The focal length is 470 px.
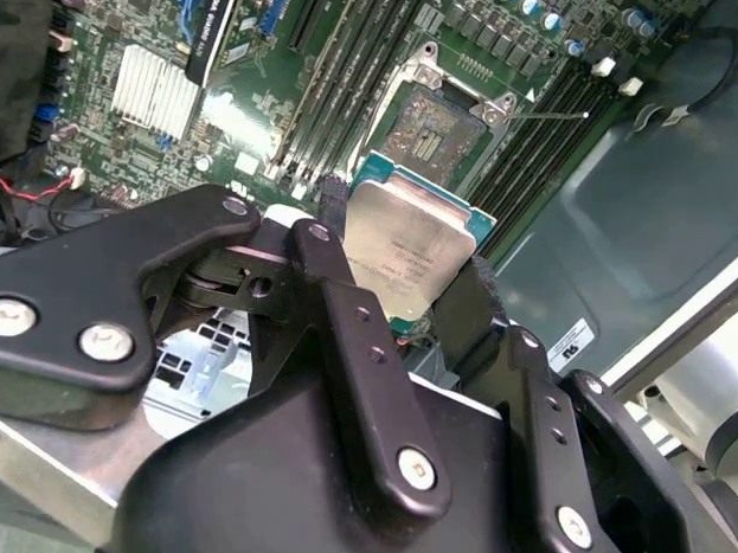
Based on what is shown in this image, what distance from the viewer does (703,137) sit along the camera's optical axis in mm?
220

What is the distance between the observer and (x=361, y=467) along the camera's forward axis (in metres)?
0.061

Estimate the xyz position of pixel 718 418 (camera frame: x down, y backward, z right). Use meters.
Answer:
(0.097, -0.319, 0.237)

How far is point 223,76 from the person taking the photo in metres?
0.236

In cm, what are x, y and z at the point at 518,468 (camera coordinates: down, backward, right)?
(3.2, -7.7, 2.5)

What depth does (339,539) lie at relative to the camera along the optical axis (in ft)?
0.182

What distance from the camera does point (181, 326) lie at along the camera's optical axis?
9.8 cm

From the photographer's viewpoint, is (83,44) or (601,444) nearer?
(601,444)

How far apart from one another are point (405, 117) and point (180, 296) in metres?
0.219

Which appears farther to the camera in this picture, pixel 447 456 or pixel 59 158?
pixel 59 158

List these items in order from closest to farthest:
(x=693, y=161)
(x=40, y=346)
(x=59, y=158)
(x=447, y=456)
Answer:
(x=40, y=346) → (x=447, y=456) → (x=693, y=161) → (x=59, y=158)

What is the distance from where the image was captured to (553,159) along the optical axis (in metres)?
0.295

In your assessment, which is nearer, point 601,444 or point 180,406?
point 601,444

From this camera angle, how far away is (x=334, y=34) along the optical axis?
26.1cm

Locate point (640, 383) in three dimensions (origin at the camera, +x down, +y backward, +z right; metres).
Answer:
(0.044, -0.195, 0.113)

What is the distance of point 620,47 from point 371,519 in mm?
294

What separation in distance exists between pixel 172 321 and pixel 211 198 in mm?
27

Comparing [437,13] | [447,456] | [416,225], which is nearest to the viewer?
[447,456]

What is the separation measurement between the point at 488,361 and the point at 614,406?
3.0 centimetres

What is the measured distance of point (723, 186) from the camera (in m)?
0.197

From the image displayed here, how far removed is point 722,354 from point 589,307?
0.166m

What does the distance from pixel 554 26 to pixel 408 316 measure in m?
0.195

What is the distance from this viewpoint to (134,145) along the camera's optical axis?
30.1cm
